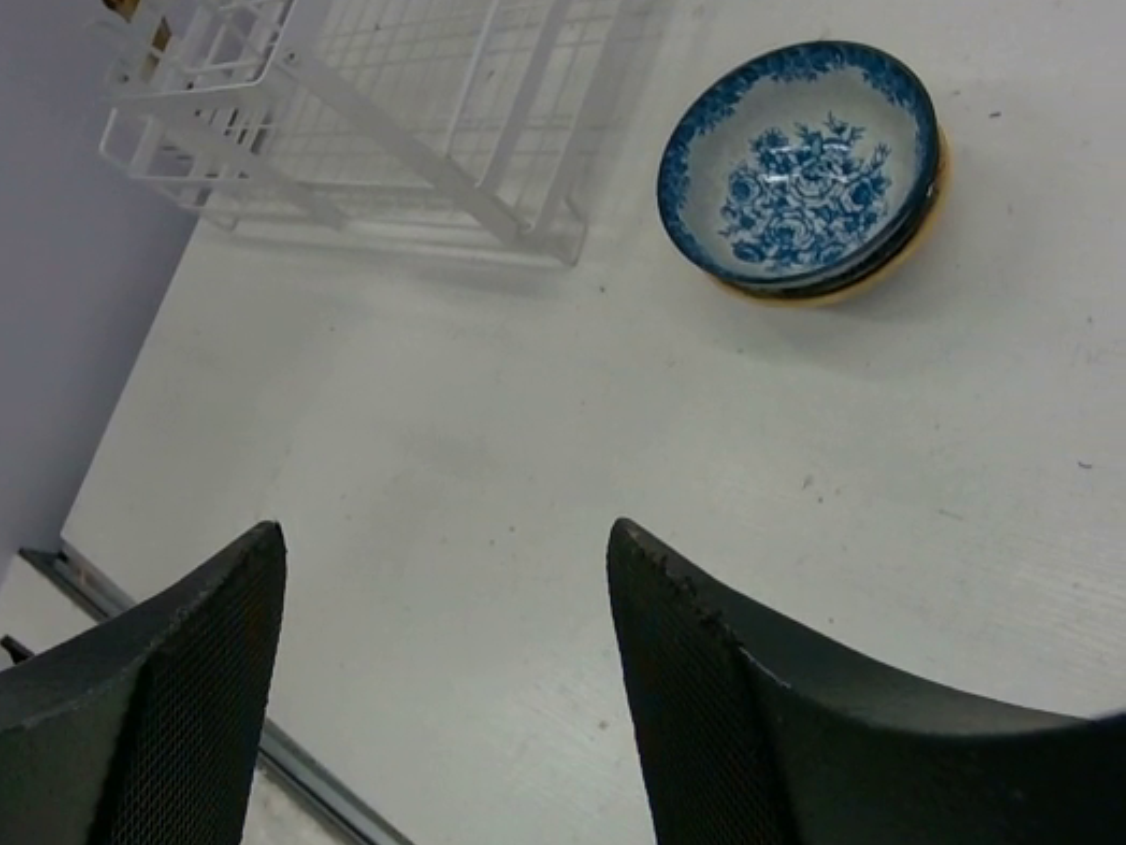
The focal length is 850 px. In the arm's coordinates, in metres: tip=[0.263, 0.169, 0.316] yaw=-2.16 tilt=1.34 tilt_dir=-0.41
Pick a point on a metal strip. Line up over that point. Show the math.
Metal strip: at (331, 792)
Spot straight below the gripper: (862, 673)
Offset right in the picture ≈ -0.317 m
Offset up in the picture ≈ -0.051 m
Picture right, in the arm's axes = (cos(yaw), sin(yaw)) = (cos(-2.16), sin(-2.16)) = (-0.556, -0.831)
Picture up, in the arm's axes = (-sin(yaw), cos(yaw)) = (0.831, -0.556)
Move = offset right × picture right + offset up × picture up = -0.317 × (-0.556, -0.831) + (-0.051) × (0.831, -0.556) = (0.134, 0.292) m
Goal = tip + move = (0.263, 0.169) + (0.134, 0.292) = (0.397, 0.461) m
Length of the move = √(0.134² + 0.292²) = 0.321 m
Lined up before the move (within 0.02 m)? 0.321 ≥ 0.02, so no
